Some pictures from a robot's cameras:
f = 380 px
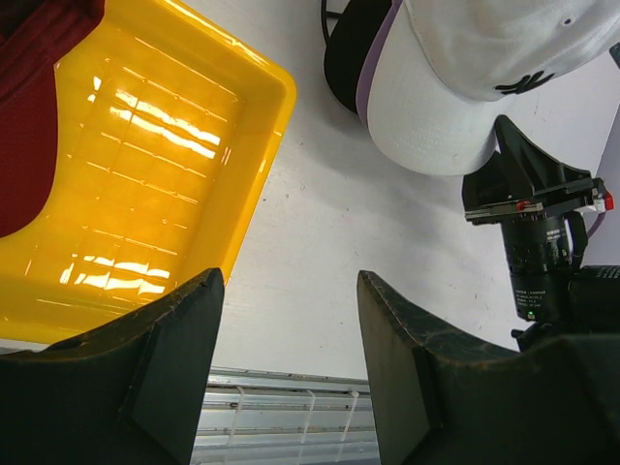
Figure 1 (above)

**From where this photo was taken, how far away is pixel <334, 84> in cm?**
~38.3 centimeters

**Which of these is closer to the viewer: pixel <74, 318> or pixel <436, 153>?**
Pixel <74, 318>

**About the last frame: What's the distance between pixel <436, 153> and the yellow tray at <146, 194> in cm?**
~26.0 centimeters

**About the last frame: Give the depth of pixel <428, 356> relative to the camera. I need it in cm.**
~6.6 centimeters

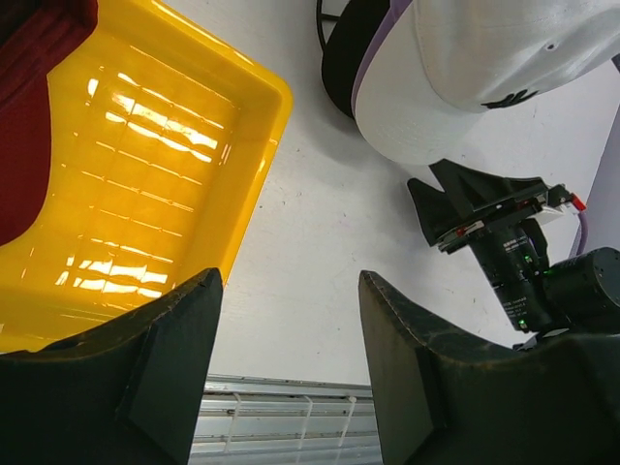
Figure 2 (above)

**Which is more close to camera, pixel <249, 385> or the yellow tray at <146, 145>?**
The yellow tray at <146, 145>

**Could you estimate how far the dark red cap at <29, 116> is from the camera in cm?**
~26.3 centimeters

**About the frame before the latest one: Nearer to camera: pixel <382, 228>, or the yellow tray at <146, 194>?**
The yellow tray at <146, 194>

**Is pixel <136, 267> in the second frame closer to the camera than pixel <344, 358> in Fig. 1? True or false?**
True

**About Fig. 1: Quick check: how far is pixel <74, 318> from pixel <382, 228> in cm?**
~33.9 centimeters

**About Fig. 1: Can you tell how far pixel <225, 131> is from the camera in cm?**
~34.7 centimeters

